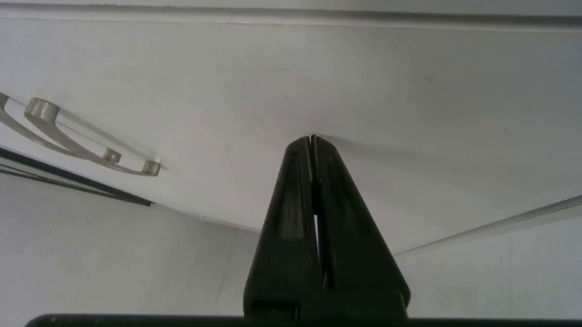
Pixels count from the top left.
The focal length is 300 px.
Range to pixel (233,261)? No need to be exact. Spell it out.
Eighty-seven centimetres.

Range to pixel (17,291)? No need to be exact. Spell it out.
One hundred three centimetres.

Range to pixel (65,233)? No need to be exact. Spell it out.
One hundred five centimetres.

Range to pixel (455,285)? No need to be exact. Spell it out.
Seventy-three centimetres.

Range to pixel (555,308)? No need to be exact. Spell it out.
Sixty-seven centimetres.

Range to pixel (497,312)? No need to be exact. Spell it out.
Seventy centimetres.

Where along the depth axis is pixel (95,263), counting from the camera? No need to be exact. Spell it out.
Ninety-eight centimetres.

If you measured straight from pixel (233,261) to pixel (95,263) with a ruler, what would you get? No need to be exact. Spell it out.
Forty-nine centimetres.

